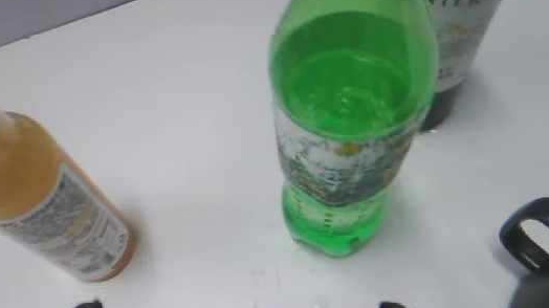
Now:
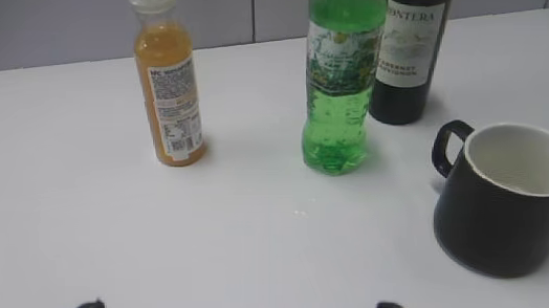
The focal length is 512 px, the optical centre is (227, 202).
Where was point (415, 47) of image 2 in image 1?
[455, 43]
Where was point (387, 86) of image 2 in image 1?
hidden
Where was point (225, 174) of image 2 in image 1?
[177, 286]
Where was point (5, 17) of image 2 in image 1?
out of view
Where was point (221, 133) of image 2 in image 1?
[153, 198]
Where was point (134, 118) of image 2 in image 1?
hidden
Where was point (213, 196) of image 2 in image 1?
out of view
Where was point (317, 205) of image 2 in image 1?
out of view
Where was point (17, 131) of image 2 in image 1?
out of view
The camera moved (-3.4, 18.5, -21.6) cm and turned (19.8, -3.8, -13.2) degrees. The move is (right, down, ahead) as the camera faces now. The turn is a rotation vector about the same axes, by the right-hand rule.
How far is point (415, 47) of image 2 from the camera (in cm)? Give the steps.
In image 1: (455, 43)
Lens distortion: small
Without the rotation = (455, 43) rotated by (-19.8, 3.8, 13.2) degrees = (500, 281)
Parallax in y = 281 - 47 = 234 px
Pixels from centre = 281 - 202 = 79 px
Depth = (focal length * move down - pixels from centre * move ahead) / parallax = (512 * 18.5 - 79 * (-21.6)) / 234 = (9472 - (-1706.4)) / 234 = 11178.4 / 234 = 47.8 cm
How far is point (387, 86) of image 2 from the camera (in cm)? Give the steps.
In image 1: hidden, so can't triangulate
Depth by eye ~ 51.9 cm
